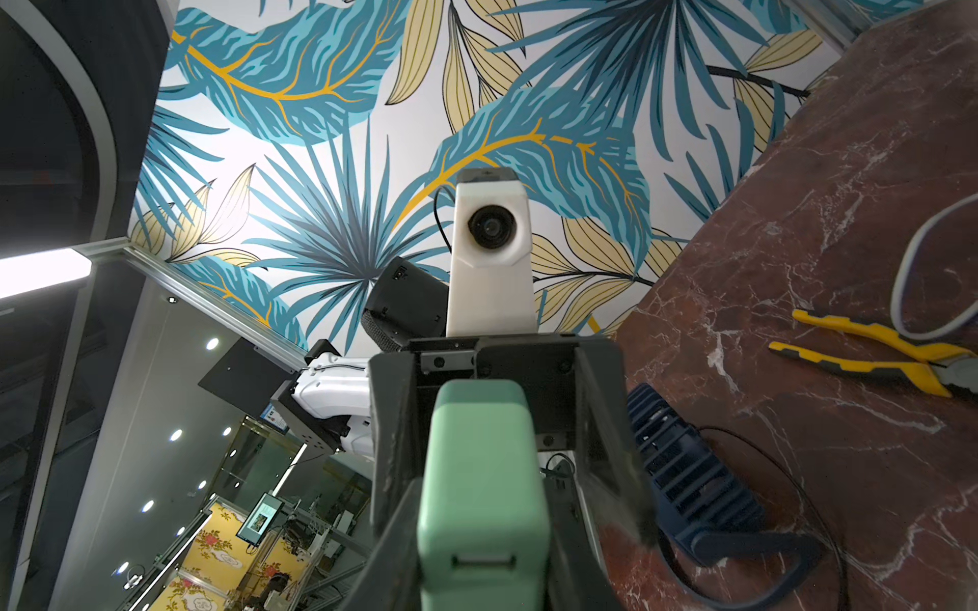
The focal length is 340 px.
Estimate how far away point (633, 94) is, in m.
0.588
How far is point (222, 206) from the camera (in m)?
0.692
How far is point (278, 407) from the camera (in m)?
0.409
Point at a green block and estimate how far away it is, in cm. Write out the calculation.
Position in the image: (484, 520)
Edge pixels: (422, 495), (544, 495)
Size in the image = 544 - 422 = 122 px
Physical size ~ 2.4 cm
Distance = focal length * physical size / size in the image = 340 * 2.4 / 122 = 6.7 cm
